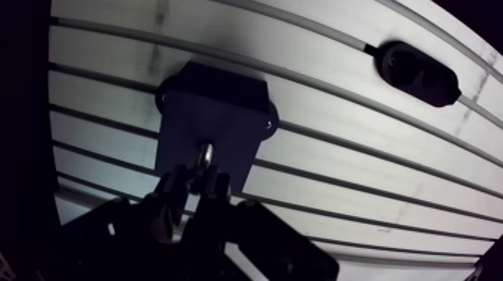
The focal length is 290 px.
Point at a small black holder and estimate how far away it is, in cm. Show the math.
Location: (217, 109)
Opposite edges: (162, 115), (265, 138)
Size in pixels = sqrt((265 - 162)^2 + (138 - 115)^2) = 106 px
Physical size ≈ 7.6 cm
Depth = focal length * physical size / size in pixels = 290 * 7.6 / 106 = 20.8 cm
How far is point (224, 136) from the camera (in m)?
0.21
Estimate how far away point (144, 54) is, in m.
0.24
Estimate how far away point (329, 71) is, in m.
0.25
